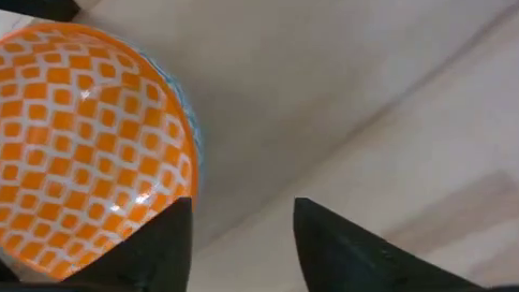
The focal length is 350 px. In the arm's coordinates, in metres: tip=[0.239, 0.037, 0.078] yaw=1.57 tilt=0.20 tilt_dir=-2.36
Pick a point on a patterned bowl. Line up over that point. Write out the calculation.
Patterned bowl: pixel (76, 141)
Spot straight below the gripper: (253, 151)
Offset right in the image ≈ -0.098 m
Offset up in the image ≈ 0.008 m
Image right, in the arm's axes = (cos(yaw), sin(yaw)) = (cos(1.57), sin(1.57)) = (0.001, 1.000)
Image up, in the arm's axes = (-sin(yaw), cos(yaw)) = (-1.000, 0.001)
Move = offset right × image right + offset up × image up = -0.098 × (0.001, 1.000) + 0.008 × (-1.000, 0.001) = (-0.008, -0.098) m
Goal = tip + move = (0.239, 0.037) + (-0.008, -0.098) = (0.231, -0.061) m
Distance to move = √((-0.008)² + (-0.098)²) = 0.098 m
Lined up to begin with (within 0.02 m)? 0.098 ≥ 0.02, so no
